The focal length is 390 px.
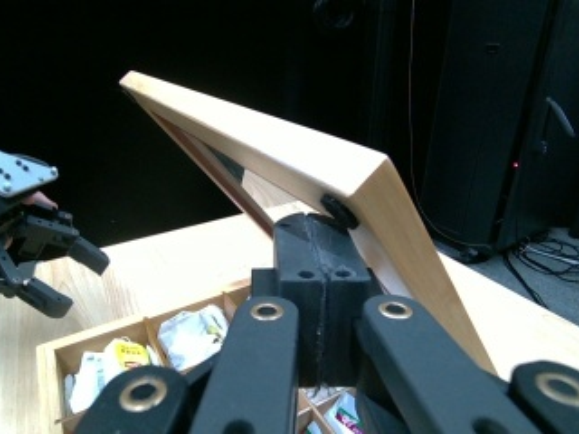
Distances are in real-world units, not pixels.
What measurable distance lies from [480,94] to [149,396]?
1522mm

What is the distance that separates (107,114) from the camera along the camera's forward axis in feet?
3.314

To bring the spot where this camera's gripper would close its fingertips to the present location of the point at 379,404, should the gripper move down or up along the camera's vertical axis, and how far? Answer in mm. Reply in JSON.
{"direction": "down", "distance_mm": 27}

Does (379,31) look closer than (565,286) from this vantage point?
Yes

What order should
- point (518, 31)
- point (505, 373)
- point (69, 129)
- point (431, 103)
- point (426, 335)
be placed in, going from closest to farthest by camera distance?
1. point (426, 335)
2. point (505, 373)
3. point (69, 129)
4. point (518, 31)
5. point (431, 103)

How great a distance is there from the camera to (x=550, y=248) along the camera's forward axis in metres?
1.766

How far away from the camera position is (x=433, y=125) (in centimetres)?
149.7

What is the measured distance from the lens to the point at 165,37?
1.012 metres

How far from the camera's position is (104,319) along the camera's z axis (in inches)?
16.48

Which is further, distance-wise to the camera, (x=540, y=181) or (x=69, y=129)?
(x=540, y=181)

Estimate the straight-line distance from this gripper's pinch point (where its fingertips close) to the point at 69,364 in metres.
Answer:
0.268

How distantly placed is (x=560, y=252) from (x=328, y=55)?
4.307 feet

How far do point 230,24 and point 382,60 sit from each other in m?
0.542

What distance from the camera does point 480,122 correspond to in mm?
1384

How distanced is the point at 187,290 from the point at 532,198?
1.526 metres

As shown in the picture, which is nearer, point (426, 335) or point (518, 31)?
point (426, 335)

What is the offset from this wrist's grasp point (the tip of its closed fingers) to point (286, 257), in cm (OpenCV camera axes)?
(-0.5, 0.2, -2.7)

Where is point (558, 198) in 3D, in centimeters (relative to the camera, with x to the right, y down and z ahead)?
(112.6, -8.0, 169.1)

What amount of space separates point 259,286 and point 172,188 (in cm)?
116.0

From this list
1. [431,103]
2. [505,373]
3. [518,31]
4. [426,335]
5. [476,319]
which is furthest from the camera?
[431,103]

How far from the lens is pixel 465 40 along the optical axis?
132.3 cm

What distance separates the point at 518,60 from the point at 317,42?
2.049ft

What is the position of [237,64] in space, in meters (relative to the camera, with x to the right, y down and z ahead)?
(-0.152, -0.448, 1.144)

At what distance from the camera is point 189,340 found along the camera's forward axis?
0.985 feet

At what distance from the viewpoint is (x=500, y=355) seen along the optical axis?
384 millimetres

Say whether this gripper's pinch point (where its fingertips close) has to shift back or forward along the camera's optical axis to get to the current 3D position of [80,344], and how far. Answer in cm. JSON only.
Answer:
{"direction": "forward", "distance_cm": 17.8}

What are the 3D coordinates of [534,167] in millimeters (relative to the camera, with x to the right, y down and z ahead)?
(881, -179, 1446)
